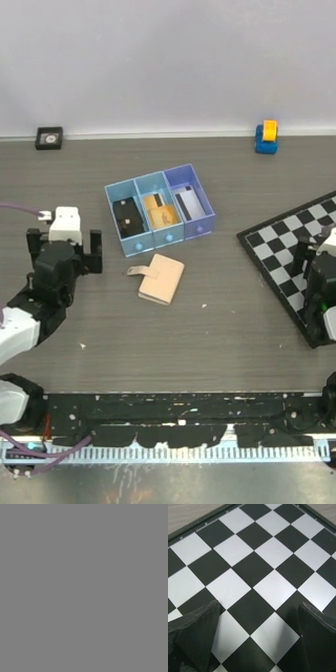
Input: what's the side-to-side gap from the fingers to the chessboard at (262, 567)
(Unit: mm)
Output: 5 mm to the right.
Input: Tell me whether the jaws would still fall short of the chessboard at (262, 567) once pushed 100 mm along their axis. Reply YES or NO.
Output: NO.
